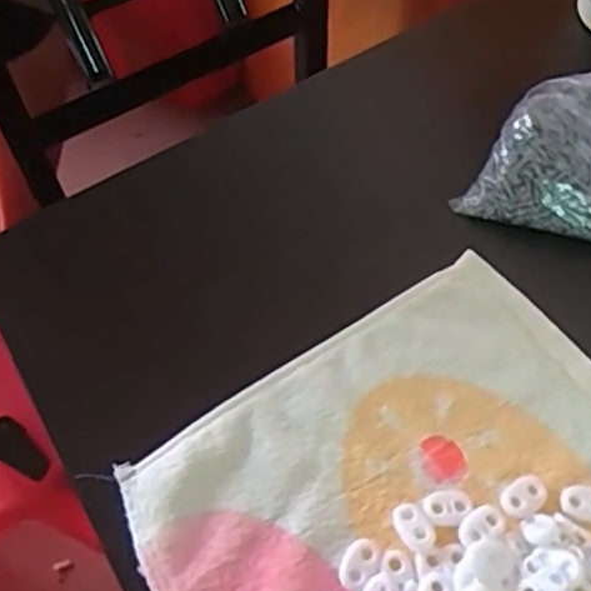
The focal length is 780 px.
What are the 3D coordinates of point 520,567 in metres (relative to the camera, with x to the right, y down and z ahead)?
(0.096, 0.114, 0.351)

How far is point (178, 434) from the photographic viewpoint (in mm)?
391

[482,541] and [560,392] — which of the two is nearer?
[482,541]

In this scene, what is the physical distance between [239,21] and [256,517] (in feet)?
2.136

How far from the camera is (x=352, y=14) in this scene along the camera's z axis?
960 mm

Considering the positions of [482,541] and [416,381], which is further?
[416,381]

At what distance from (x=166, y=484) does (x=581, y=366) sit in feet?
0.698

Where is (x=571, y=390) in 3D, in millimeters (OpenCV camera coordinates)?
(138, 46, 398)

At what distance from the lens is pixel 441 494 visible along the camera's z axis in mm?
374

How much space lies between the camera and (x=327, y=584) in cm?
35.9

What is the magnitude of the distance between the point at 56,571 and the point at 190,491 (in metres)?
0.832

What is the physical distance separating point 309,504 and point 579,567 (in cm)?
11.8

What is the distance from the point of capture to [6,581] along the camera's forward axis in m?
1.100

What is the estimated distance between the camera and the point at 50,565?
1115 mm

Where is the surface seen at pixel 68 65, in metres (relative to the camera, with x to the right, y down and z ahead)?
(-0.322, -0.326, 1.073)

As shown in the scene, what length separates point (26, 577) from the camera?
110.6cm

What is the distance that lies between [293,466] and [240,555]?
0.045 meters

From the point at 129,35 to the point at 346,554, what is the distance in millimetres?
1079

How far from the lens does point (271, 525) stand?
373mm

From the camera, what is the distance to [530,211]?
43.5 centimetres
